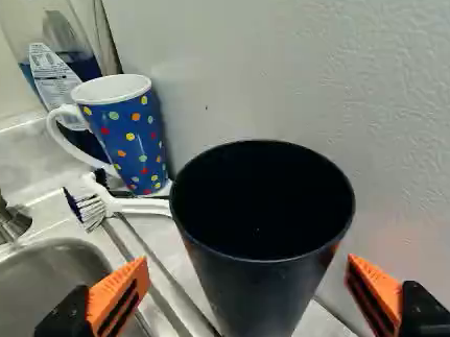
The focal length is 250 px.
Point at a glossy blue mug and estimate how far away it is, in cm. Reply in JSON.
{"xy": [125, 139], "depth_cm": 29.7}
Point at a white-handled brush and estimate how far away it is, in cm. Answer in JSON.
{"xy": [95, 206], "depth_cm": 30.4}
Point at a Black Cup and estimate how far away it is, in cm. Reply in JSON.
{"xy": [260, 289], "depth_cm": 10.9}
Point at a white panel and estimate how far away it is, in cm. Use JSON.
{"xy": [443, 92], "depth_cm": 10.5}
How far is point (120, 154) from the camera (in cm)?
31.1
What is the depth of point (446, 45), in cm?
9.7
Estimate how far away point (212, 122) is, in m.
0.252
